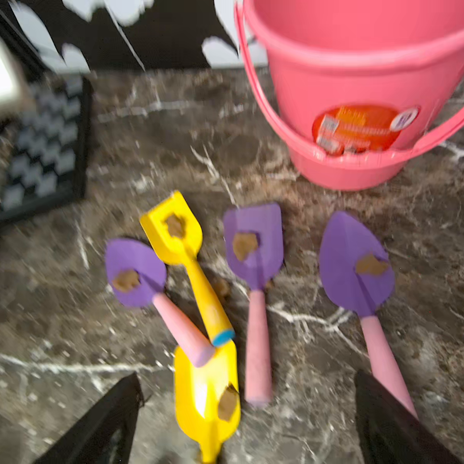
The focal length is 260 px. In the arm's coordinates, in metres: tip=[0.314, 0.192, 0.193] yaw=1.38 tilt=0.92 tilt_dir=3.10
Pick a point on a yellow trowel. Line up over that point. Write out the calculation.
Yellow trowel: at (207, 398)
Where the gripper would land: (277, 377)
Error right in the image ≈ -0.073 m
Error up in the image ≈ -0.019 m
Image right, in the arm's axes = (cos(yaw), sin(yaw)) = (cos(1.38), sin(1.38)) = (0.190, 0.982)
Image up, in the arm's axes = (-sin(yaw), cos(yaw)) = (-0.982, 0.190)
Move = error right × image right + error up × image up = -0.073 × (0.190, 0.982) + (-0.019) × (-0.982, 0.190) = (0.005, -0.075) m
New position = tip + move = (0.314, 0.192) + (0.005, -0.075) = (0.319, 0.117) m
Distance to move = √(0.005² + (-0.075)²) = 0.075 m
Lined up before moving (within 0.02 m)? 0.075 ≥ 0.02, so no
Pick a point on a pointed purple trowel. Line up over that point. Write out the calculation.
Pointed purple trowel: at (351, 260)
Where the gripper would land: (277, 377)
Error right in the image ≈ 0.088 m
Error up in the image ≈ 0.112 m
Image right, in the arm's axes = (cos(yaw), sin(yaw)) = (cos(1.38), sin(1.38)) = (0.190, 0.982)
Image up, in the arm's axes = (-sin(yaw), cos(yaw)) = (-0.982, 0.190)
Move = error right × image right + error up × image up = 0.088 × (0.190, 0.982) + 0.112 × (-0.982, 0.190) = (-0.093, 0.108) m
New position = tip + move = (0.314, 0.192) + (-0.093, 0.108) = (0.221, 0.300) m
Distance to move = √((-0.093)² + 0.108²) = 0.143 m
Lined up before moving (within 0.02 m)? 0.143 ≥ 0.02, so no
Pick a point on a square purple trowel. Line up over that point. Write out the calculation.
Square purple trowel: at (268, 226)
Where the gripper would land: (277, 377)
Error right in the image ≈ -0.003 m
Error up in the image ≈ 0.153 m
Image right, in the arm's axes = (cos(yaw), sin(yaw)) = (cos(1.38), sin(1.38)) = (0.190, 0.982)
Image up, in the arm's axes = (-sin(yaw), cos(yaw)) = (-0.982, 0.190)
Move = error right × image right + error up × image up = -0.003 × (0.190, 0.982) + 0.153 × (-0.982, 0.190) = (-0.151, 0.026) m
New position = tip + move = (0.314, 0.192) + (-0.151, 0.026) = (0.163, 0.218) m
Distance to move = √((-0.151)² + 0.026²) = 0.153 m
Lined up before moving (within 0.02 m)? 0.153 ≥ 0.02, so no
